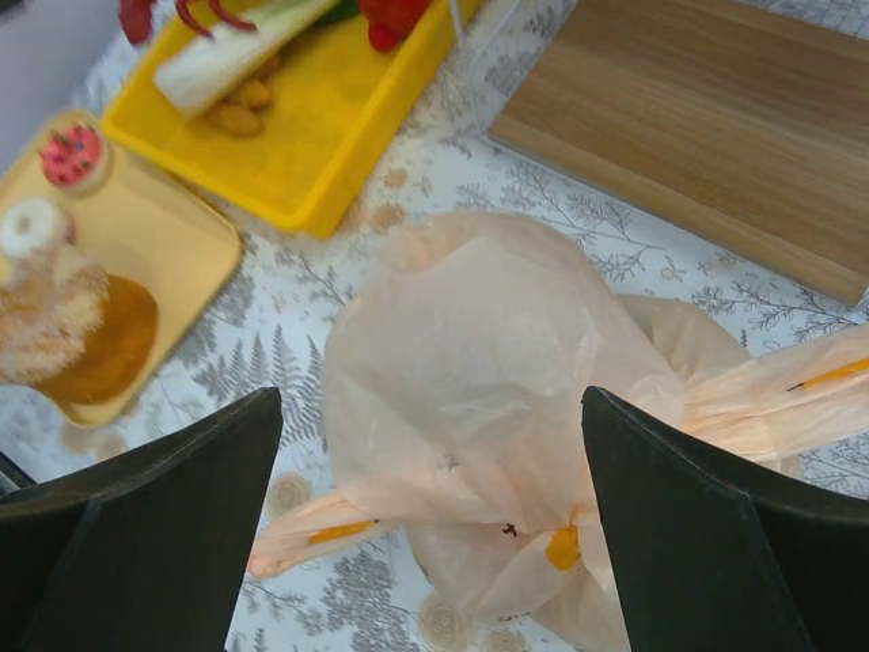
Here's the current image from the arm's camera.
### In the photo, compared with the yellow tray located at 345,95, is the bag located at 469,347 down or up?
down

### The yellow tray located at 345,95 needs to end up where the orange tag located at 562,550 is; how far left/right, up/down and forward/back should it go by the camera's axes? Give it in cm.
right by 13.4 centimeters, down by 30.6 centimeters, back by 28.0 centimeters

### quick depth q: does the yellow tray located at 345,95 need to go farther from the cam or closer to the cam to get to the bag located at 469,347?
closer

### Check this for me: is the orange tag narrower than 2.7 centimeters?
yes

